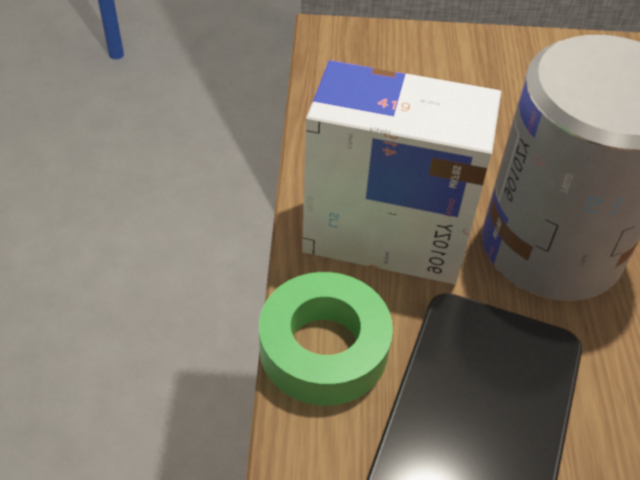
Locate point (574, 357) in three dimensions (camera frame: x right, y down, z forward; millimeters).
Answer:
(117, 54, 369)

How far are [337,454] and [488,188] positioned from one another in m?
0.182

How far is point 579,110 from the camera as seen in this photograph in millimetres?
325

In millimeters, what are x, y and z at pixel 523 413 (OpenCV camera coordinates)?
(88, 75, 349)

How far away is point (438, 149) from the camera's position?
339mm

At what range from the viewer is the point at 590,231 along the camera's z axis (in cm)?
35.5

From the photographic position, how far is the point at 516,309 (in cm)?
39.5

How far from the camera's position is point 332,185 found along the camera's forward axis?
1.217 feet

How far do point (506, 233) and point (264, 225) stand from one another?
0.861 m

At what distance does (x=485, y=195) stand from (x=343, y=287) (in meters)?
0.116

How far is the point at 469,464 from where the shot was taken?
33.3 centimetres

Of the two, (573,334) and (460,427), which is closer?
(460,427)

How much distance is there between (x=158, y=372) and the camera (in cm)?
105.7

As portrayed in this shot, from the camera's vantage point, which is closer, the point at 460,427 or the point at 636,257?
the point at 460,427

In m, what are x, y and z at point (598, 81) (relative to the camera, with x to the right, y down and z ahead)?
(0.117, -0.067, 0.337)

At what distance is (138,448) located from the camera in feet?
3.237

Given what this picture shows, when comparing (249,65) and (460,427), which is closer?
(460,427)

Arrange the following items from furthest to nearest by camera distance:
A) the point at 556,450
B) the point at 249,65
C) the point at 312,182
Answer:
the point at 249,65, the point at 312,182, the point at 556,450

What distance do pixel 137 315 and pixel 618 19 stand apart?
0.714 meters

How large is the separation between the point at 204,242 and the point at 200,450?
335mm

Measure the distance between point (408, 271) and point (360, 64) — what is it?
6.78 inches

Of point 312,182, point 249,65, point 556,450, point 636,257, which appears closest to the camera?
point 556,450

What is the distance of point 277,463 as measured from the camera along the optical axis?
339 millimetres
